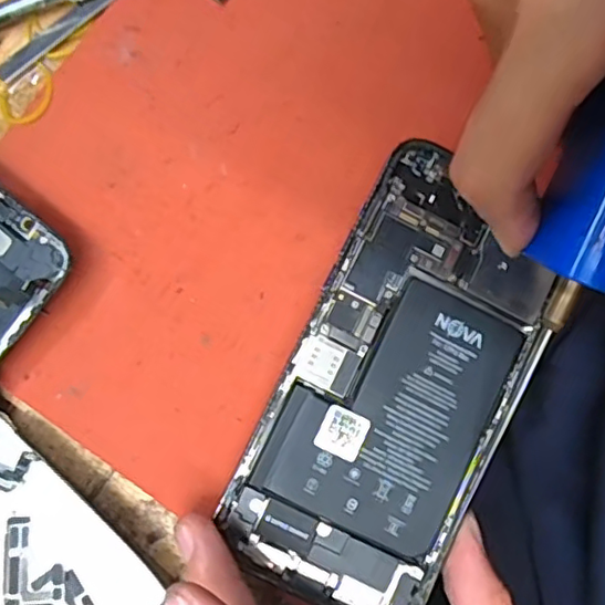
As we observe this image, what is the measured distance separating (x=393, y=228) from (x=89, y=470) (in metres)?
0.142

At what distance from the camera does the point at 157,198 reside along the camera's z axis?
0.254m

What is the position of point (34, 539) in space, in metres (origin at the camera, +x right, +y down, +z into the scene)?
(-0.095, 0.084, 0.236)

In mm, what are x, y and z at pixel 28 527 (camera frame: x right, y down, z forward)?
(-98, 80, 236)

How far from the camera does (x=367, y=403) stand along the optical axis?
227mm

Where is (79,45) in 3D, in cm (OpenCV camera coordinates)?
(-9.3, -10.7, 26.8)

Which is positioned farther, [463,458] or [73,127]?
[73,127]

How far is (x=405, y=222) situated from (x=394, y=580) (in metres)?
0.124

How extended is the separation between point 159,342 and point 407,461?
0.328 ft

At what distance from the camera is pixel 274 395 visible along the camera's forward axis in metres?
0.225

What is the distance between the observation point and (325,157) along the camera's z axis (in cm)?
25.5

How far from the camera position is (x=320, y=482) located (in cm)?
22.3

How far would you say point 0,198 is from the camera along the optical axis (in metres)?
0.230

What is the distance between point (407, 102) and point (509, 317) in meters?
0.094

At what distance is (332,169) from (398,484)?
120mm

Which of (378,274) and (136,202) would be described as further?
(136,202)

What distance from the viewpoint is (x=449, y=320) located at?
231 mm

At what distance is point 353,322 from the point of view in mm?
228

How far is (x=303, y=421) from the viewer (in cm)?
22.4

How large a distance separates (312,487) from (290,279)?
7.6cm

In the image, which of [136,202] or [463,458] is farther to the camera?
[136,202]
